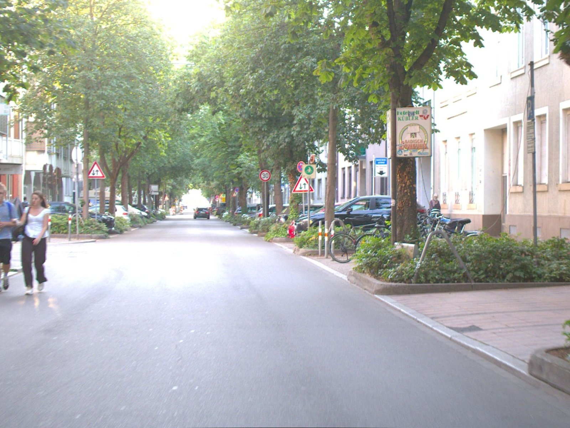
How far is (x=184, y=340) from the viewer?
44.4 ft

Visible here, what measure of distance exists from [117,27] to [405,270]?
30.6m

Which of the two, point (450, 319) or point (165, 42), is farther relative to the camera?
point (165, 42)

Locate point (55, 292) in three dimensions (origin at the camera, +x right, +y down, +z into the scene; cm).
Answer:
(-379, 128, 2013)

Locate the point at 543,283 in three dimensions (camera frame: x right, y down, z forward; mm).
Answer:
(4210, 1125, 19884)

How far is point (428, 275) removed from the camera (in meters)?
20.0

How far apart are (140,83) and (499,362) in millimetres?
38699

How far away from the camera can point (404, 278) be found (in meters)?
20.3

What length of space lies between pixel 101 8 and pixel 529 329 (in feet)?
127

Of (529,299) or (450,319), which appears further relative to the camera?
(529,299)

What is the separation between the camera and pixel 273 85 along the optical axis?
32.5m

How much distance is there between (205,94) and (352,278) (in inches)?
905

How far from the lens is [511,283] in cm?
1995

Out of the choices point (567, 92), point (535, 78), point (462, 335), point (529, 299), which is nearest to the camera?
point (462, 335)

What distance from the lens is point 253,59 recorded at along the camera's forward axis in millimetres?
32341

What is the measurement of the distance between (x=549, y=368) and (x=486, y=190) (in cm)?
3290

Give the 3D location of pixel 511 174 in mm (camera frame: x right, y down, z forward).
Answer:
(7534, -1303, 40606)

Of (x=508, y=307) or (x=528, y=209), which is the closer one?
(x=508, y=307)

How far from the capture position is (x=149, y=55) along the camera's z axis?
49.8 m

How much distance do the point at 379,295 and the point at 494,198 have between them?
2122 centimetres

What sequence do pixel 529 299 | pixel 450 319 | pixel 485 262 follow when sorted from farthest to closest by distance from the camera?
pixel 485 262, pixel 529 299, pixel 450 319

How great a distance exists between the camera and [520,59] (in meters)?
37.5

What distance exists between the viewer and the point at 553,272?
2008cm
